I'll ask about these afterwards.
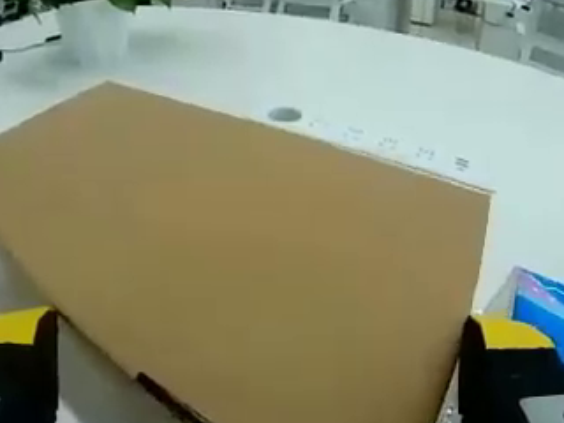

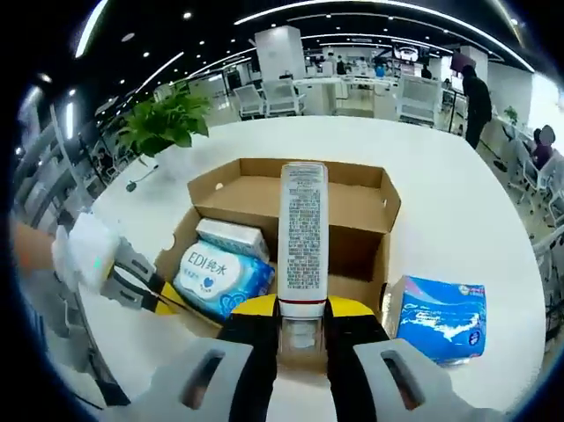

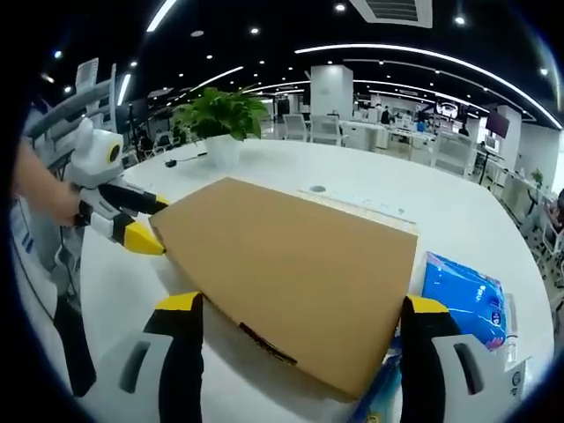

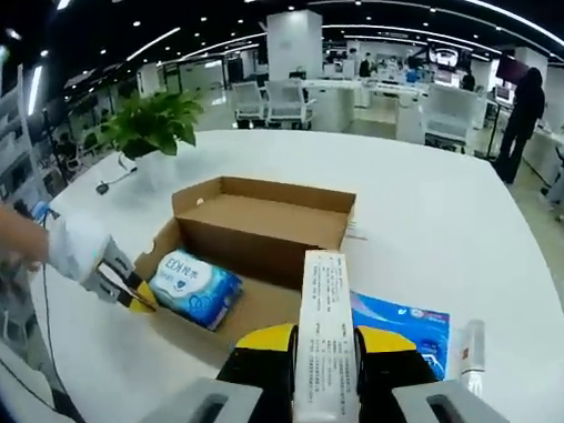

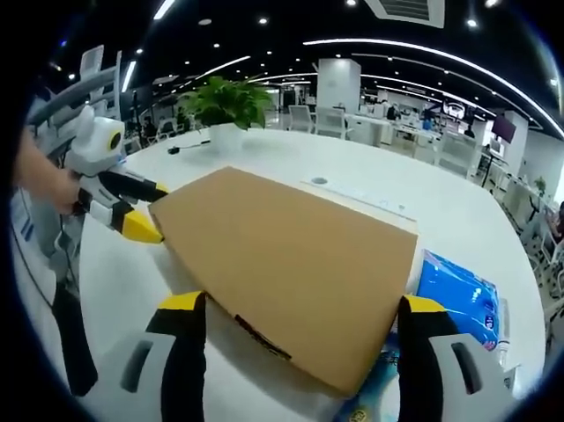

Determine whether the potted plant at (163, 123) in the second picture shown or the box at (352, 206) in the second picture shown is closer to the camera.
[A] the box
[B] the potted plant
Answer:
A
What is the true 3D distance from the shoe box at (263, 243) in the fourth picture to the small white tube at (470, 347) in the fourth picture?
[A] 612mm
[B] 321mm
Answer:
B
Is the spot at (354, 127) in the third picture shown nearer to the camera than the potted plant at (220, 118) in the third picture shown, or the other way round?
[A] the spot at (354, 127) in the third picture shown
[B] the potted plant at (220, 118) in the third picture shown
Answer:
B
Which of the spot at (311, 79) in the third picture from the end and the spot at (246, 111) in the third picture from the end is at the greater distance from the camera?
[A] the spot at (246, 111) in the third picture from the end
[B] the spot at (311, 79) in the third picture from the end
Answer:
B
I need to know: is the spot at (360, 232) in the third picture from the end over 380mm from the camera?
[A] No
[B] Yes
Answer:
A
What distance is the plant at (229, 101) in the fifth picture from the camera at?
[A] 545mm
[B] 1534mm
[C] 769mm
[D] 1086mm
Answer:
A
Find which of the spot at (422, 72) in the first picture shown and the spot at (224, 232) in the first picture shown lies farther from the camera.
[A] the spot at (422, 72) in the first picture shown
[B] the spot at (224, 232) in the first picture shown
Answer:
A
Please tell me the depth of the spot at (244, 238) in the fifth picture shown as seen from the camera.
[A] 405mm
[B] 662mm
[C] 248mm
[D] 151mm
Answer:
D
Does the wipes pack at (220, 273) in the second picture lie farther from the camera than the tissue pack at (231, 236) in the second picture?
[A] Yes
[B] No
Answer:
B
